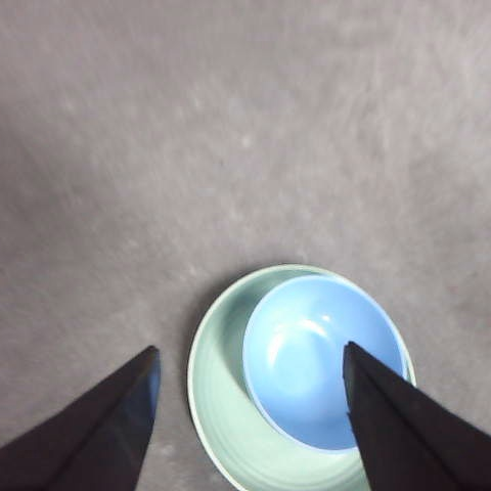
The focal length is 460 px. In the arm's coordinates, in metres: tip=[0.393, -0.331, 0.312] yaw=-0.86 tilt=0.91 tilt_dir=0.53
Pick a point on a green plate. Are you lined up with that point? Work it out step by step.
Green plate: at (258, 459)
Where the gripper would land if it went straight down: (174, 463)
Offset right in the picture: about 0.066 m
Offset up in the picture: about 0.004 m
Picture right, in the arm's axes = (cos(yaw), sin(yaw)) = (cos(-0.86), sin(-0.86)) = (0.652, -0.758)
Picture up, in the arm's axes = (-sin(yaw), cos(yaw)) = (0.758, 0.652)
Move = offset right * picture right + offset up * picture up = 0.066 * (0.652, -0.758) + 0.004 * (0.758, 0.652) = (0.046, -0.047) m
New position = tip + move = (0.393, -0.331) + (0.046, -0.047) = (0.439, -0.378) m
Length of the move = sqrt(0.046^2 + (-0.047)^2) = 0.066 m
Lined up (within 0.02 m)? 0.066 >= 0.02, so no
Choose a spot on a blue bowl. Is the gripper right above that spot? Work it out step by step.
Blue bowl: at (301, 326)
Where the gripper would land if it went straight down: (174, 463)
Offset right in the picture: about 0.105 m
Offset up in the picture: about 0.114 m
Picture right, in the arm's axes = (cos(yaw), sin(yaw)) = (cos(-0.86), sin(-0.86)) = (0.652, -0.758)
Picture up, in the arm's axes = (-sin(yaw), cos(yaw)) = (0.758, 0.652)
Move = offset right * picture right + offset up * picture up = 0.105 * (0.652, -0.758) + 0.114 * (0.758, 0.652) = (0.155, -0.005) m
New position = tip + move = (0.393, -0.331) + (0.155, -0.005) = (0.548, -0.336) m
Length of the move = sqrt(0.155^2 + (-0.005)^2) = 0.155 m
Lined up (within 0.02 m)? 0.155 >= 0.02, so no
